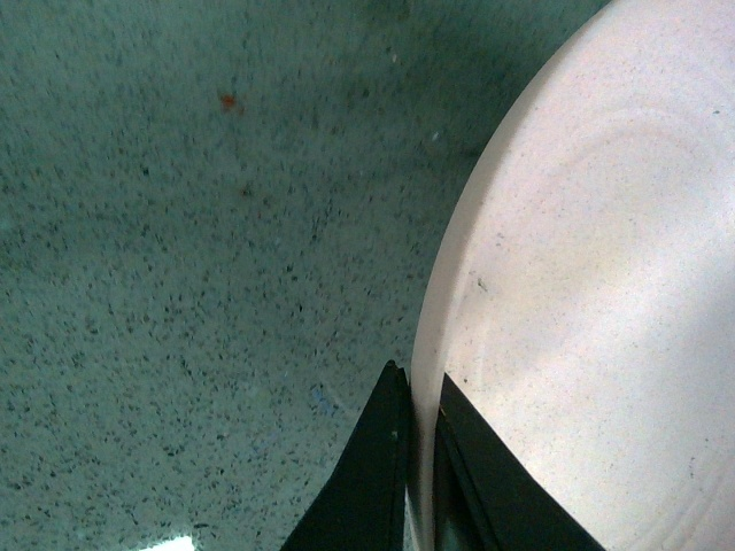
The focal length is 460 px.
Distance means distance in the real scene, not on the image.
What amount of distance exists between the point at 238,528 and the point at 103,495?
2.42 inches

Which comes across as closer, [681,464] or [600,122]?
[600,122]

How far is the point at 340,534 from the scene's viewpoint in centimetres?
5.7

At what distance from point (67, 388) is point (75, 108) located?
0.407 ft

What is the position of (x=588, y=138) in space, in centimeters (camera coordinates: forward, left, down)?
(11.4, -5.6, -3.6)

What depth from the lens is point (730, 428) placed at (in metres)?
0.150

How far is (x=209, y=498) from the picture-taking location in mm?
211

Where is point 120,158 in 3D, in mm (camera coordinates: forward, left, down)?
(206, 112, -56)

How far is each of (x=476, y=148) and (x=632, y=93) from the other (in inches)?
5.17

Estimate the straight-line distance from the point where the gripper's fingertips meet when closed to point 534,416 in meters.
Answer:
0.043

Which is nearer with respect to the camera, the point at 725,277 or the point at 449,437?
the point at 449,437

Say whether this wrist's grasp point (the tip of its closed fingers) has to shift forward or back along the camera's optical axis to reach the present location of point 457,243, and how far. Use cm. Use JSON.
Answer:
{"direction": "back", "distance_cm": 2.4}

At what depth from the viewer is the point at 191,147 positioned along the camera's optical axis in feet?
0.697

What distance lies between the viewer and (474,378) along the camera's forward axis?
11.1 centimetres

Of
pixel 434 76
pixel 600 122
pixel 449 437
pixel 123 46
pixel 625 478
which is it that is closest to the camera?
pixel 449 437

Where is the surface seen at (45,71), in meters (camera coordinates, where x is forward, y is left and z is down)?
(0.200, 0.142, -0.093)

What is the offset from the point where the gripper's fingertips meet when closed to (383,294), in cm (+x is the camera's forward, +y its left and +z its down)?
(12.9, 0.1, -1.5)

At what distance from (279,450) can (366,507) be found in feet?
0.559

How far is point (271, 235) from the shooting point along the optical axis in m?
0.219

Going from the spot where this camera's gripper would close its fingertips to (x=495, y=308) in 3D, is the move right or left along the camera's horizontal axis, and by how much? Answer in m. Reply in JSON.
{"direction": "right", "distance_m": 0.022}

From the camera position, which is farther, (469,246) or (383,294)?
(383,294)

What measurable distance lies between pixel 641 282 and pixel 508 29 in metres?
0.182

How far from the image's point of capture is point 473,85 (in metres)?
0.245

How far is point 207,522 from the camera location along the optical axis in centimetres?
21.1

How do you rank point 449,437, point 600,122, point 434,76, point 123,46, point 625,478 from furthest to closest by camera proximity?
1. point 434,76
2. point 123,46
3. point 625,478
4. point 600,122
5. point 449,437

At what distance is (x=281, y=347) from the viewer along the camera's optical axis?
0.219 m

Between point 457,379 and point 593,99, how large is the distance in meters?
0.074
